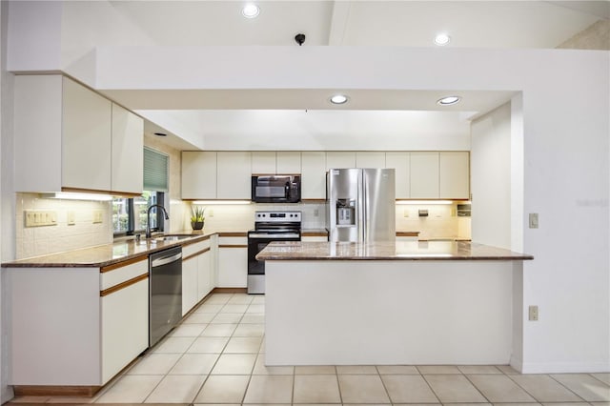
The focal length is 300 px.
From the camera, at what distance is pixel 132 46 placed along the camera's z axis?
2350mm

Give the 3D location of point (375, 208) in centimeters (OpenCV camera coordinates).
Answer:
(96, 7, 410)

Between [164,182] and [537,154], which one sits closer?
[537,154]

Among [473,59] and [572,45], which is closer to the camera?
[473,59]

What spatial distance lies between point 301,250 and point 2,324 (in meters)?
2.01

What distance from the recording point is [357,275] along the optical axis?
234cm

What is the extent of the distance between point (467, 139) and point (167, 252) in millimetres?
4348

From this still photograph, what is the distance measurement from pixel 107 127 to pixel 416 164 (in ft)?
13.0

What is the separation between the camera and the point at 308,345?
7.62 feet

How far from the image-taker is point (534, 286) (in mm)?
2246

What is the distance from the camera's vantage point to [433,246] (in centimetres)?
268

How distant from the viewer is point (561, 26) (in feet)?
8.26

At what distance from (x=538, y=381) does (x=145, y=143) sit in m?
4.37

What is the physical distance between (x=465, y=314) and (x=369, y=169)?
2.25 metres

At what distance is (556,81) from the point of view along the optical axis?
225 centimetres

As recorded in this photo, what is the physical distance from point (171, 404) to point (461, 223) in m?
4.61

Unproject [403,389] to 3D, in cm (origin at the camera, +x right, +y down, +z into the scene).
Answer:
(67, 127, 203)

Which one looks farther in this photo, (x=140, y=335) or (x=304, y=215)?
(x=304, y=215)

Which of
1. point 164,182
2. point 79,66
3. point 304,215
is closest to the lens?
point 79,66

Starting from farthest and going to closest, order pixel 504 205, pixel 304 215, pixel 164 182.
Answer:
pixel 304 215, pixel 164 182, pixel 504 205

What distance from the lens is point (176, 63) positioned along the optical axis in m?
2.16

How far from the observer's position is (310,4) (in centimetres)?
233

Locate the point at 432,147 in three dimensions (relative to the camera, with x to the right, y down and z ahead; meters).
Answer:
(1.92, -0.84, 4.51)
